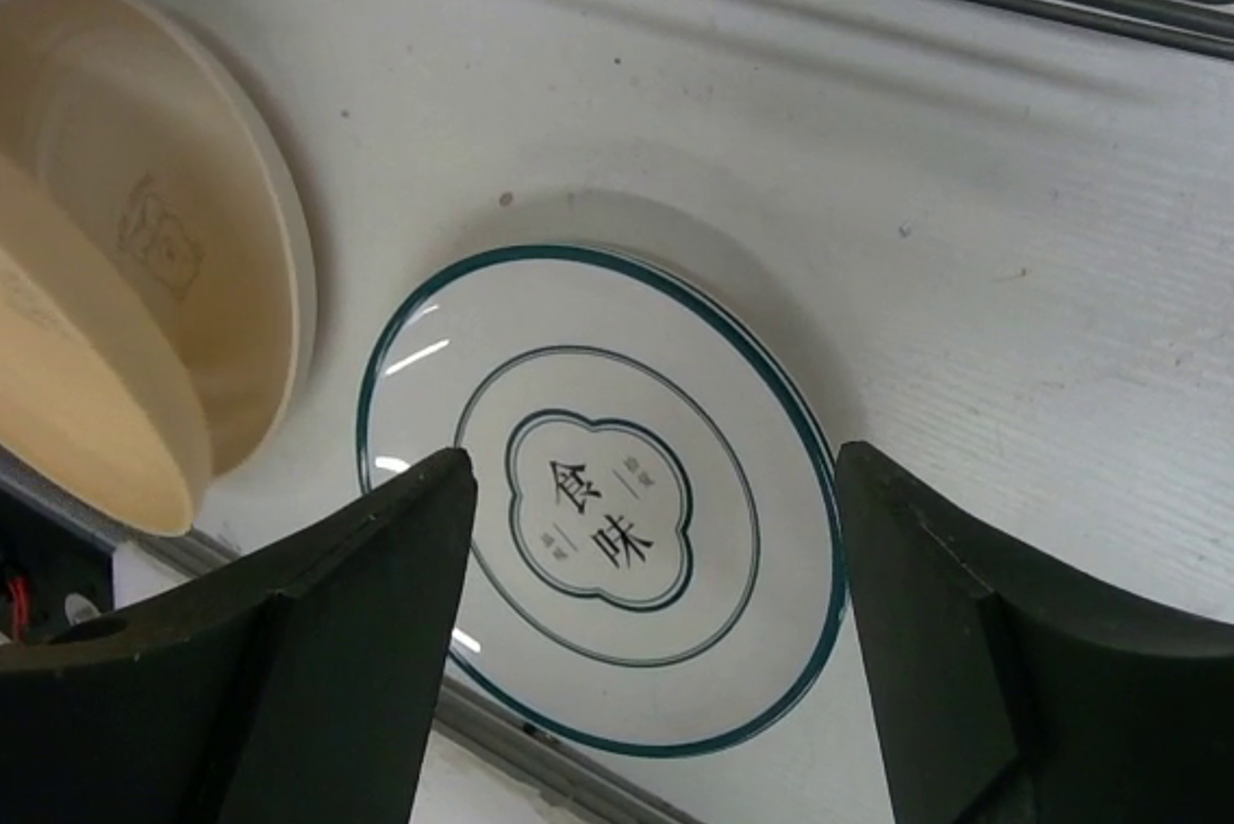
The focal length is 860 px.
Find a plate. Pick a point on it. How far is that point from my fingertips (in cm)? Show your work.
Where the fingertips would meet: at (654, 463), depth: about 14.9 cm
Plate: at (652, 607), depth: about 29.1 cm
Forward = object depth - fingertip depth = 29.1 - 14.9 = 14.2 cm
Right of the fingertips: about -0.5 cm
Down from the fingertips: about 6.7 cm
Distance = sqrt(forward^2 + right^2 + down^2) = sqrt(14.2^2 + (-0.5)^2 + 6.7^2) = 15.7 cm
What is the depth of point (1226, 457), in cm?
21.8
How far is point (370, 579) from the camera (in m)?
0.100
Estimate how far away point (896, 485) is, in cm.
11.9
